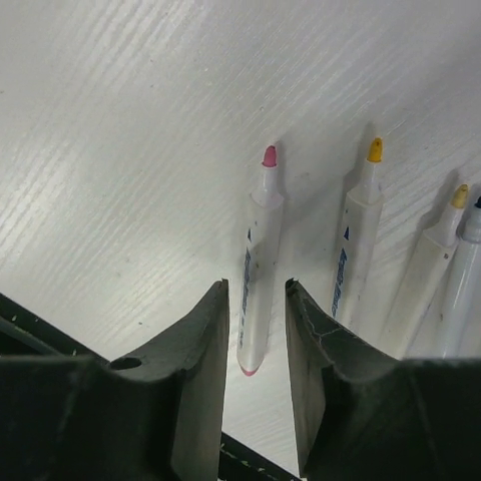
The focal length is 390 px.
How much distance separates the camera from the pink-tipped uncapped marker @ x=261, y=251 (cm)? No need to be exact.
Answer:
15
